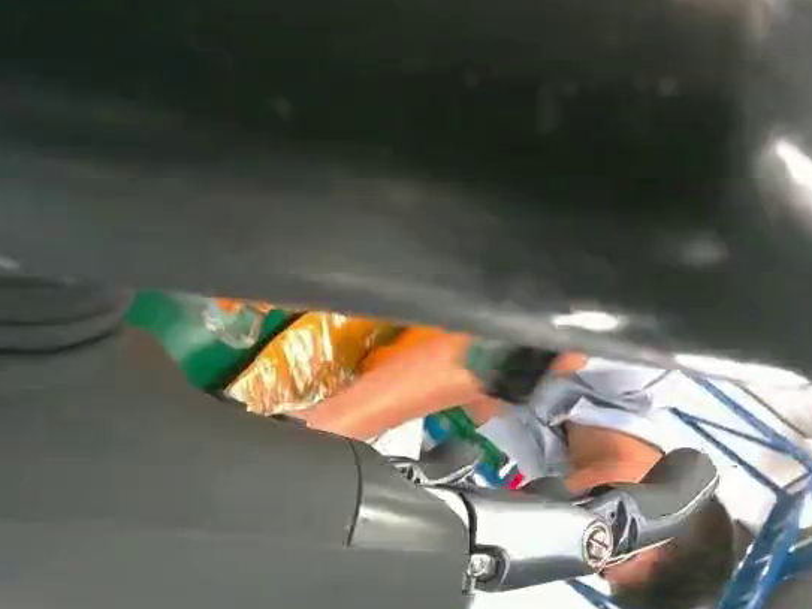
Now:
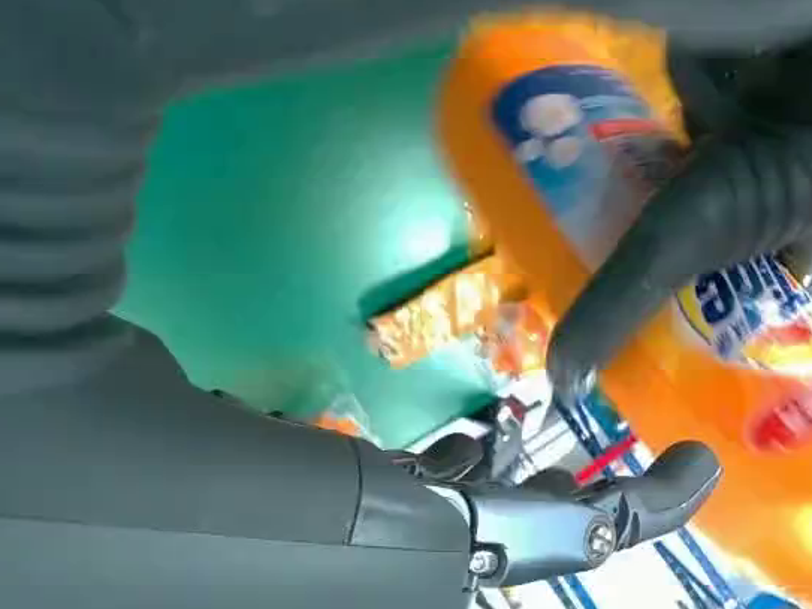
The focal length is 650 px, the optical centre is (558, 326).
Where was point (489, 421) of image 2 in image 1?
hidden
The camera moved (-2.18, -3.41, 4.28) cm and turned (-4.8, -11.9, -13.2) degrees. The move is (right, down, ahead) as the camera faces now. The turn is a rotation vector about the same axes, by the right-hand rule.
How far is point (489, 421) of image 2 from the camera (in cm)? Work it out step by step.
Same point in image 1: hidden, so can't triangulate
Depth by eye: about 90.6 cm
